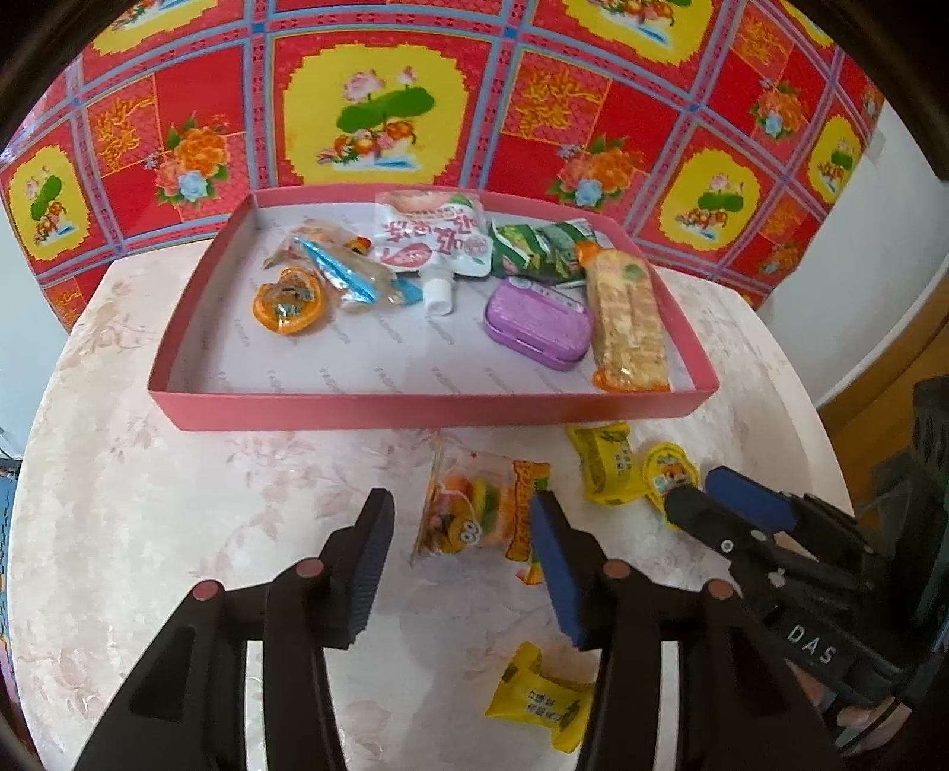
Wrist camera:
Which of the gummy packet at pixel x=475, y=513 and the long cracker pack is the camera farther from?
Answer:
The long cracker pack lies farther out.
How far off is the yellow packet at pixel x=605, y=463 from whoever took this picture?
Answer:
Depth: 14.4cm.
Not the length, the width: how wide is the purple tin?
Answer:
The purple tin: about 5.8cm.
Of the two, the tabletop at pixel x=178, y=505 and the purple tin, which one is farther back?
Answer:
The purple tin is deeper.
